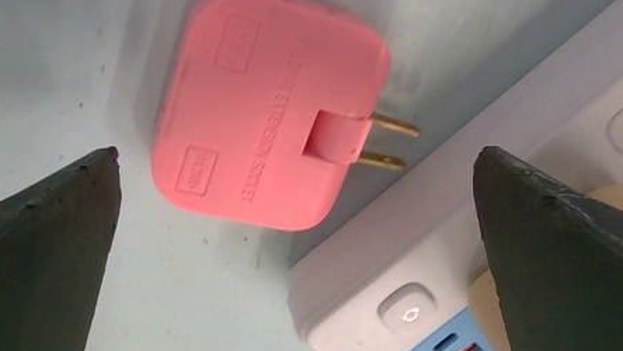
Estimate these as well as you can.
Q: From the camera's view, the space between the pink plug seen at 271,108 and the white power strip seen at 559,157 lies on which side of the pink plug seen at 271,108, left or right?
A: right
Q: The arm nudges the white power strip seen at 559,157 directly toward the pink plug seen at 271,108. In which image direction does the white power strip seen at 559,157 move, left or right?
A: left
